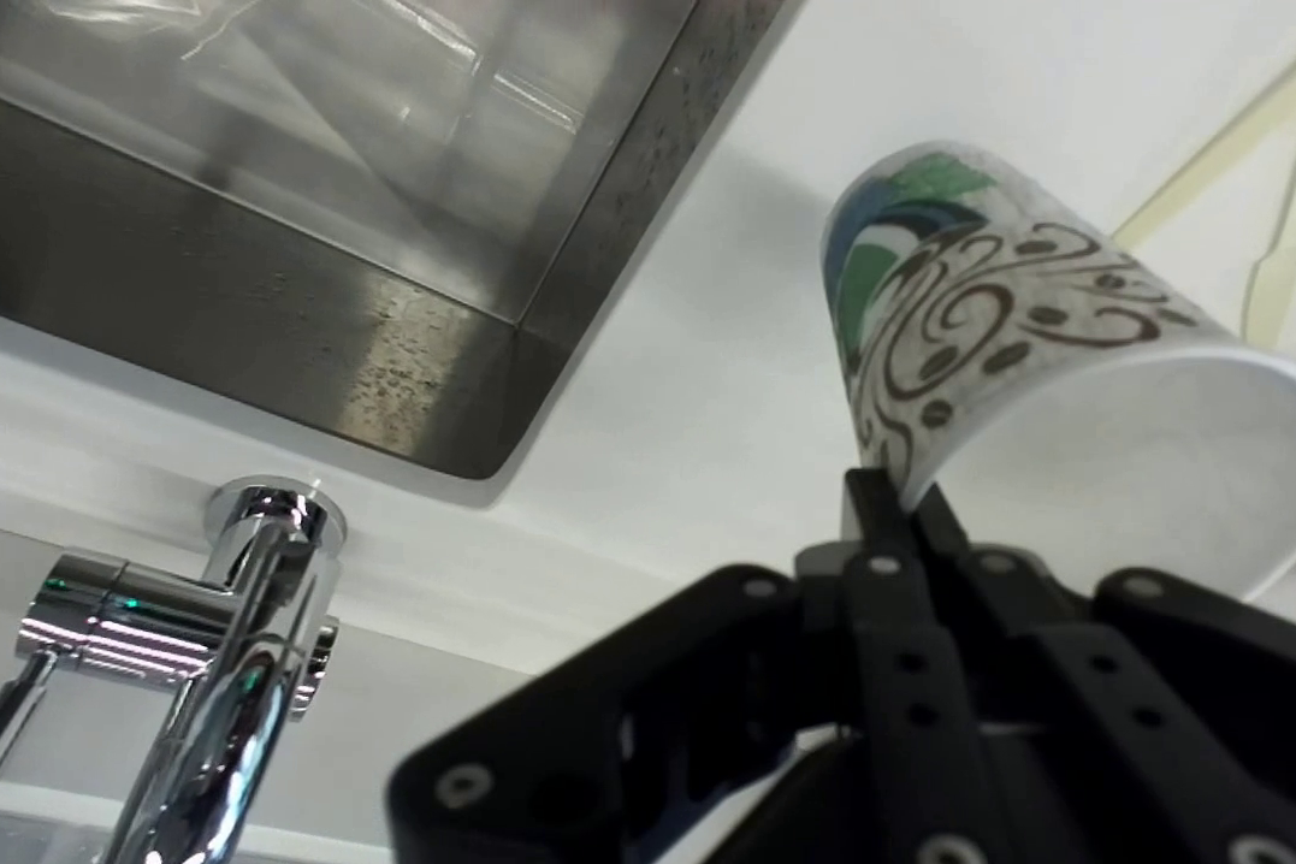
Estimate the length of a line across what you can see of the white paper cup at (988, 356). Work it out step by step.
Real size ≈ 12.8 cm
Opposite edges: (824, 244), (1290, 564)
Size in pixels = √((1290 - 824)² + (564 - 244)²) = 565 px
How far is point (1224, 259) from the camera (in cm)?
34.2
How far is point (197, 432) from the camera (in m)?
0.347
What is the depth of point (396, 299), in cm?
48.2
